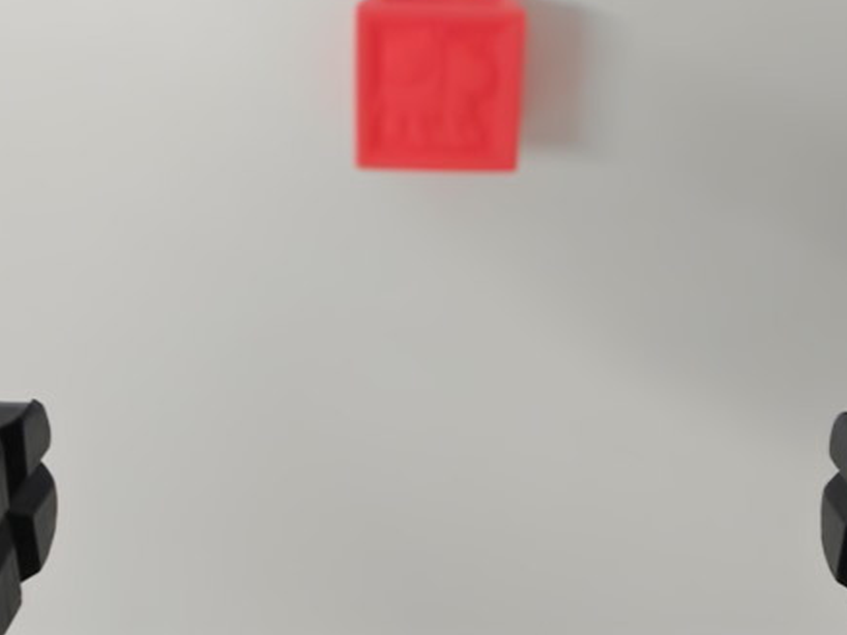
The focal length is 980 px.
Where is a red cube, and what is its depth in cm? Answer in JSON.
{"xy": [439, 55], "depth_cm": 31.3}
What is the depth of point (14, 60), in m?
0.36
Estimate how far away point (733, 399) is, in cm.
40.2
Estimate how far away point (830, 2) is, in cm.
35.9
